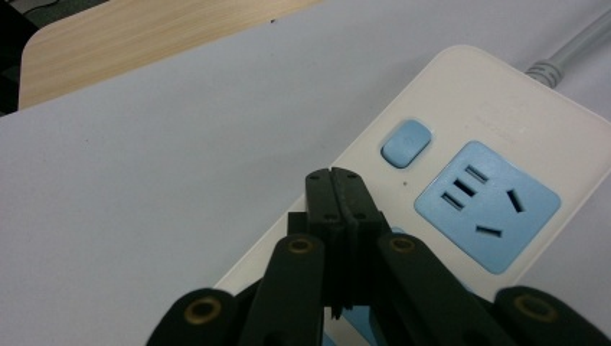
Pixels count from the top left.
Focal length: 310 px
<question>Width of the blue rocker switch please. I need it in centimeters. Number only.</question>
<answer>1.2</answer>
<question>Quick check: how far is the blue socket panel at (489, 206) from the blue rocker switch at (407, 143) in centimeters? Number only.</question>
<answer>3.4</answer>
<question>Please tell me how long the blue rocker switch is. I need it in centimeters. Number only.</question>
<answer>1.9</answer>
